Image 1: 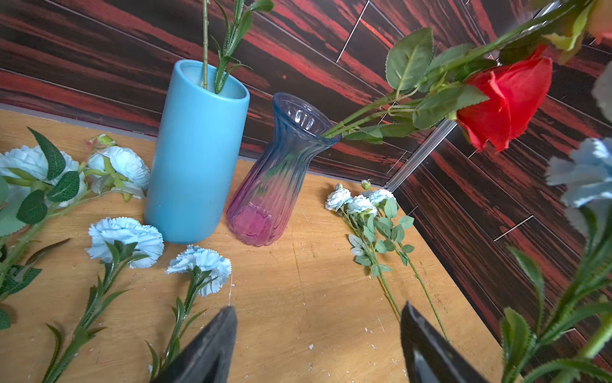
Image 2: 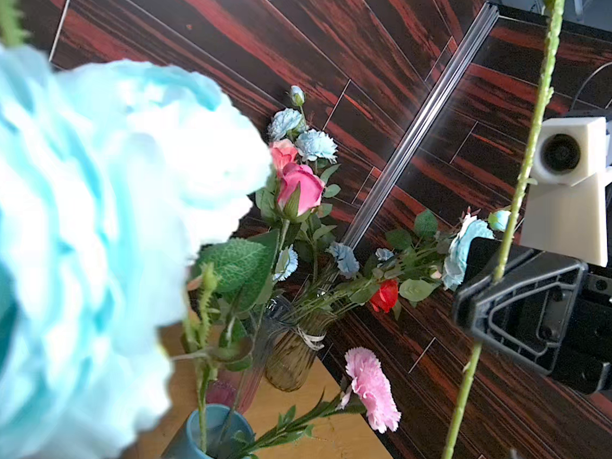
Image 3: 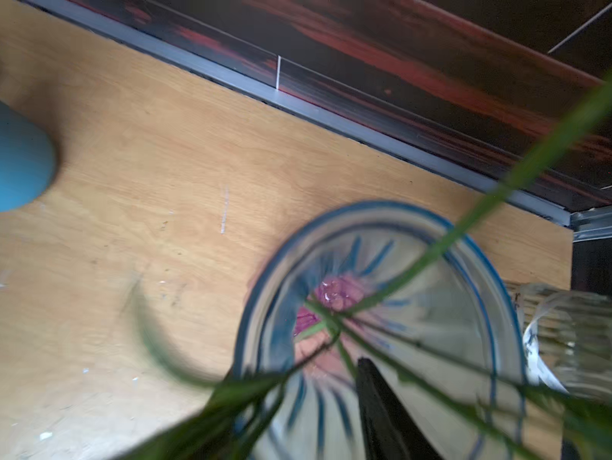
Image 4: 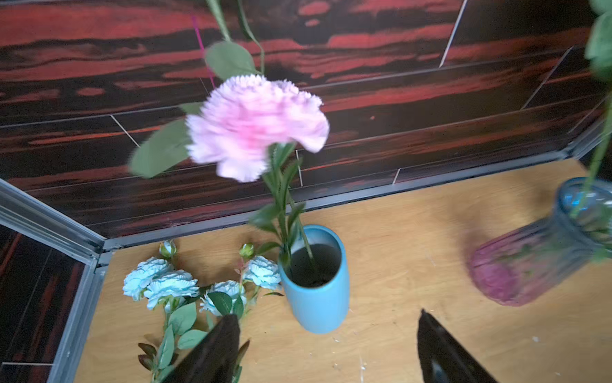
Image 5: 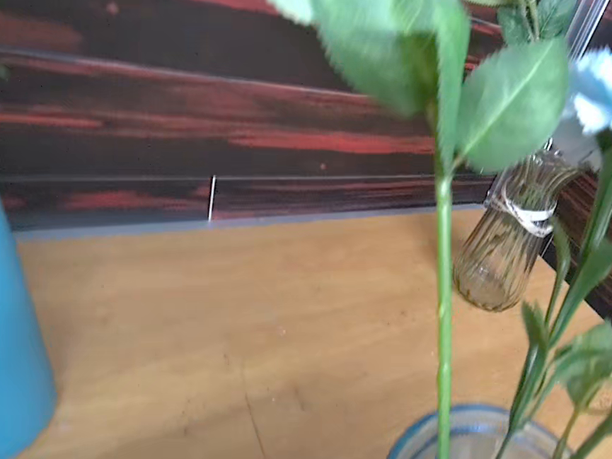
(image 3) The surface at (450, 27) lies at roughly 216 millimetres from the camera.
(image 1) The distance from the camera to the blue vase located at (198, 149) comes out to 224 millimetres.
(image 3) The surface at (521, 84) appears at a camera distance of 242 millimetres.
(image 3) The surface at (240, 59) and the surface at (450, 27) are 224 millimetres apart.
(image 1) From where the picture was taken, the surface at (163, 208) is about 268 millimetres away.
